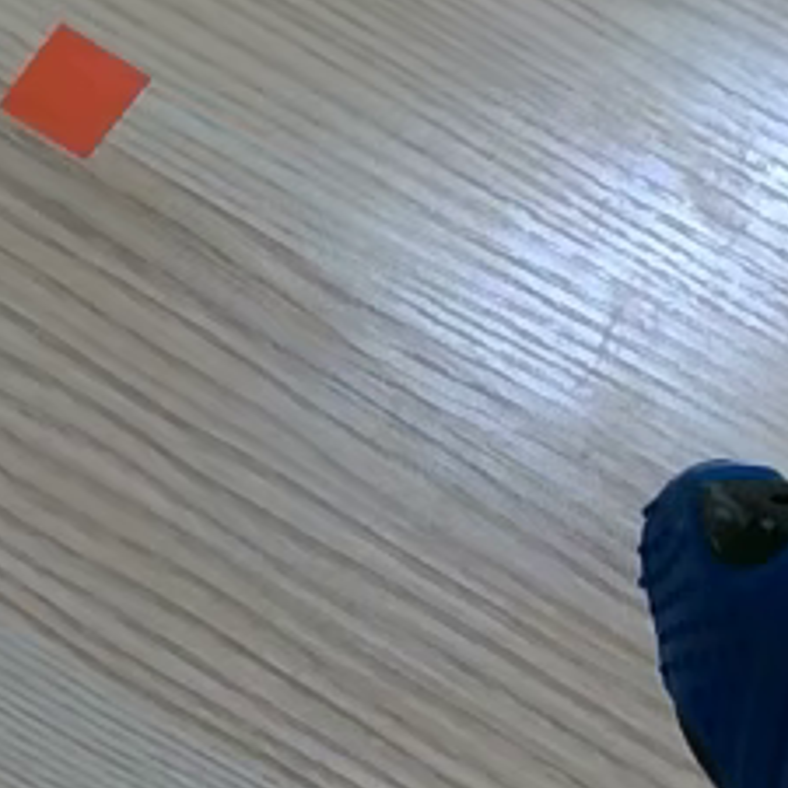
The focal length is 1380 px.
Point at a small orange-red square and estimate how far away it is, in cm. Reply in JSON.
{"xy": [75, 92], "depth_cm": 25.4}
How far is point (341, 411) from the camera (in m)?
0.253
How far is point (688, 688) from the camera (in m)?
0.120
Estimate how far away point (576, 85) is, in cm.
27.0
